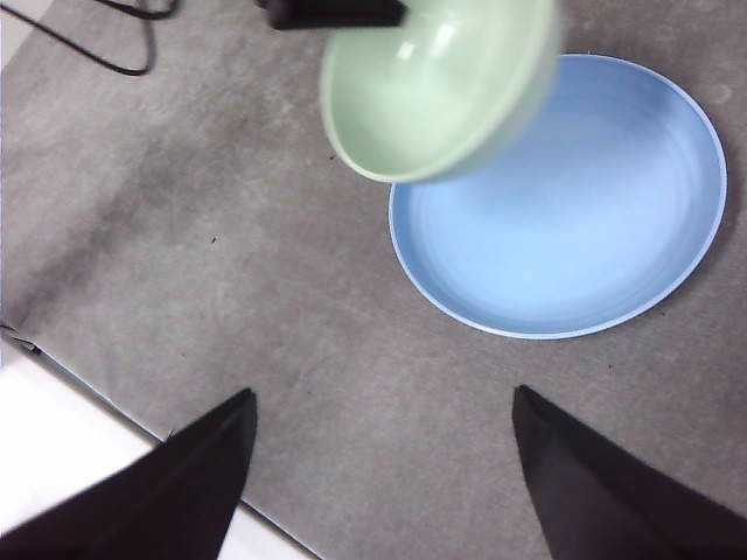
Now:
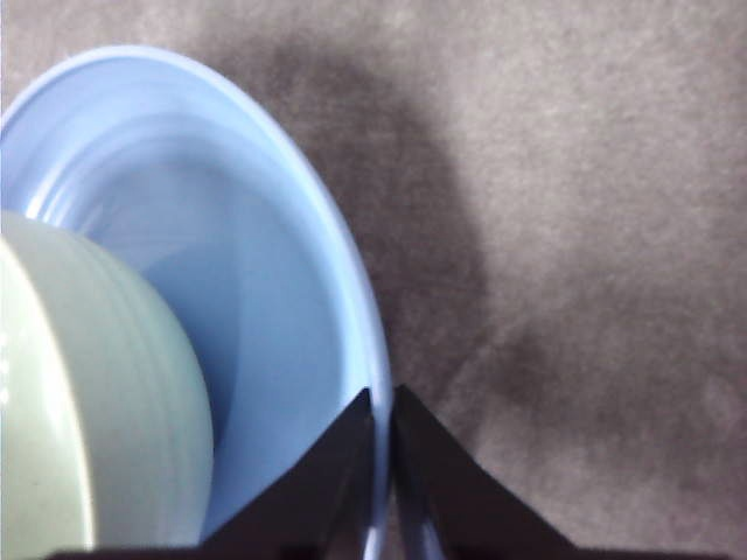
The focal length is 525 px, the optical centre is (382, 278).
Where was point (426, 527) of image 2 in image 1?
on the gripper
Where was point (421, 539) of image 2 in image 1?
on the gripper
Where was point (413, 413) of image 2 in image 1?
on the gripper
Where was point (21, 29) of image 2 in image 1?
out of view
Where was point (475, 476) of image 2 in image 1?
on the gripper
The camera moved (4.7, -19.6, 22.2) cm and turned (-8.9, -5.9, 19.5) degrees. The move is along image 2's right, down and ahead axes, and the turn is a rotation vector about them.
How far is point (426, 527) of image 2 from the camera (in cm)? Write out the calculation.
In image 1: it moves with the camera, so can't triangulate
Depth by eye ≈ 8.1 cm
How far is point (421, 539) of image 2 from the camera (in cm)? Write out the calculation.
In image 1: it moves with the camera, so can't triangulate
Depth by eye ≈ 8.9 cm
